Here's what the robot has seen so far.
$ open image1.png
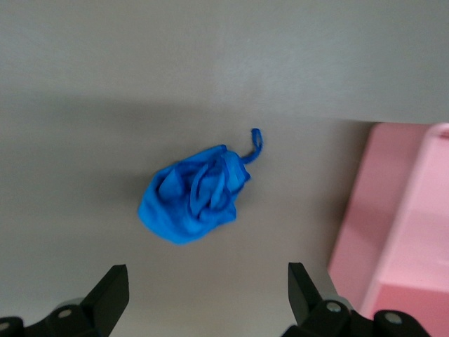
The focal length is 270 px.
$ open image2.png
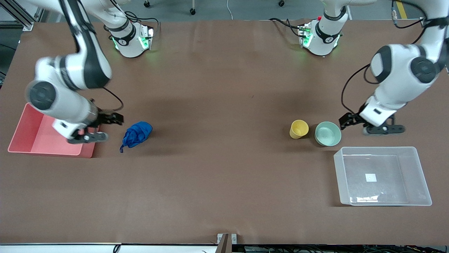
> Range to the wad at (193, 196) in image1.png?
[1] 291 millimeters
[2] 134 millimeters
[1] 291 millimeters
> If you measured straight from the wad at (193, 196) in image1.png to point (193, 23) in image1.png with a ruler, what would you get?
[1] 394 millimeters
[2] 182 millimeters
[2] 182 millimeters
